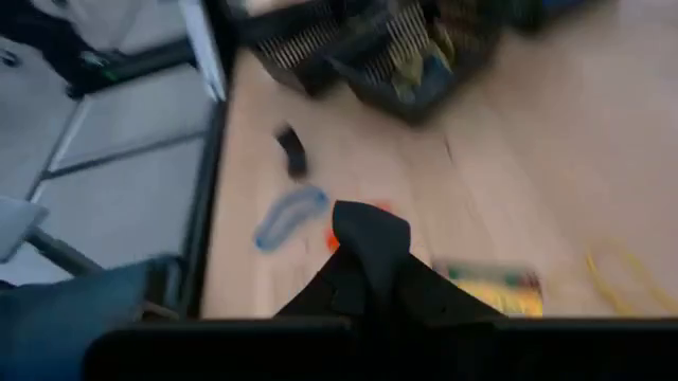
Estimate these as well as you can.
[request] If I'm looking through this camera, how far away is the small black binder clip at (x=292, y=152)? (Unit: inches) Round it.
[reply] 14 in.
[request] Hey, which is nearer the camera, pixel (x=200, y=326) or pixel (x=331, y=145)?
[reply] Pixel (x=200, y=326).
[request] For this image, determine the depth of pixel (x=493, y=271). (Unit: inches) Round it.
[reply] 10 in.
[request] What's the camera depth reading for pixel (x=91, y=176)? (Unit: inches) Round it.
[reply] 71 in.
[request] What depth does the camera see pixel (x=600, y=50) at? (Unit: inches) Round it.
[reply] 13 in.
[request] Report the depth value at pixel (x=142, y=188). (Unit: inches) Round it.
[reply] 64 in.
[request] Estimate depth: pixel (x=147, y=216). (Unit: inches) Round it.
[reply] 59 in.
